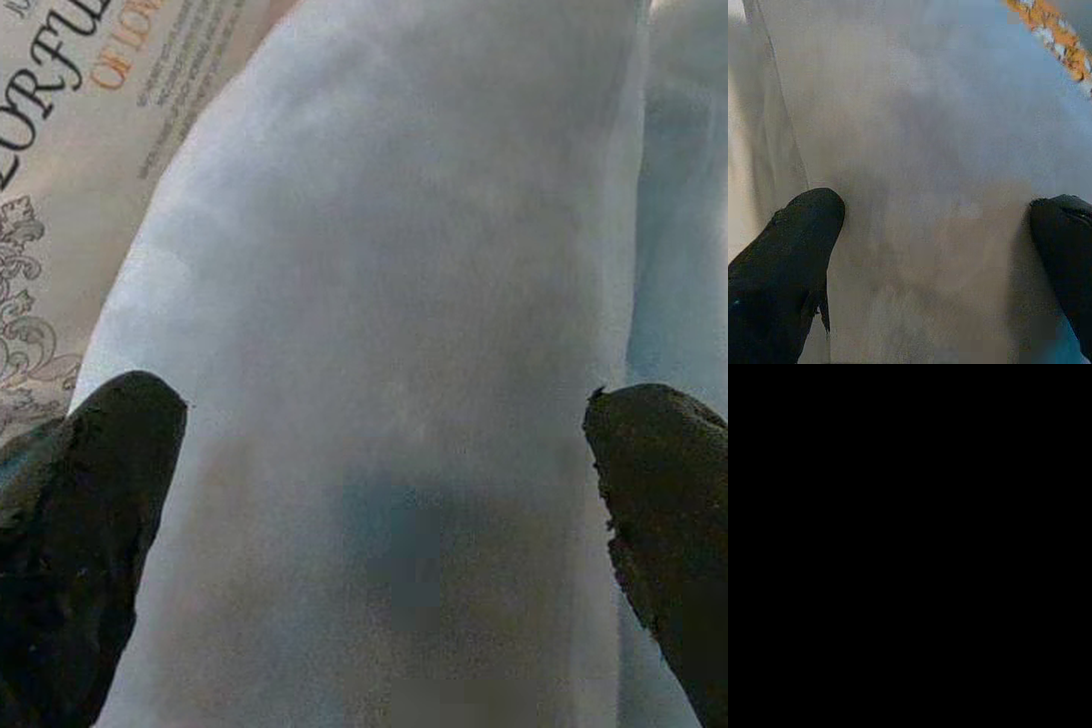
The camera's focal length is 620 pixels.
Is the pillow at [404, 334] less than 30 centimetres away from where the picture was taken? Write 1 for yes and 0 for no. 1
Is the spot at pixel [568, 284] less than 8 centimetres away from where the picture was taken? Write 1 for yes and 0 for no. 0
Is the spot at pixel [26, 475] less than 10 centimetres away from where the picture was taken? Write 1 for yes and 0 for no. 1
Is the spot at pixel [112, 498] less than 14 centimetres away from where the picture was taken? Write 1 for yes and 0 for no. 1
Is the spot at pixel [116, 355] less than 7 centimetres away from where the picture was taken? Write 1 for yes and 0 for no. 0
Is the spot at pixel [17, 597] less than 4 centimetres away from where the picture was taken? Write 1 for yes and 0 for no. 0
